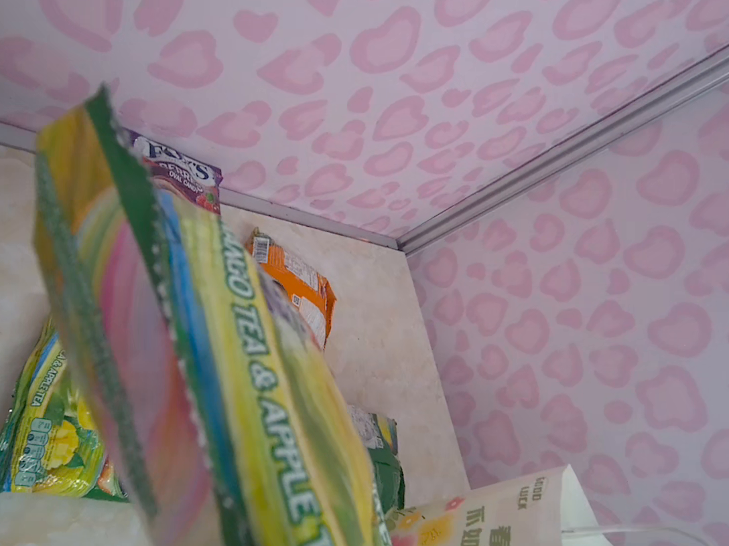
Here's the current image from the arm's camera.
Determine whether the spot at pixel (521, 119) or the spot at pixel (490, 493) is closer to the camera. The spot at pixel (490, 493).
Is the spot at pixel (447, 54) further away from the camera than the spot at pixel (544, 447)? No.
At what distance from the camera does the spot at pixel (419, 193) appear? Round it. 77 centimeters.
The spot at pixel (680, 317) vs the spot at pixel (1, 483): is the first one nearer the camera? No.
Can you measure the spot at pixel (521, 119) to the spot at pixel (419, 193)? Round it. 18 centimeters.
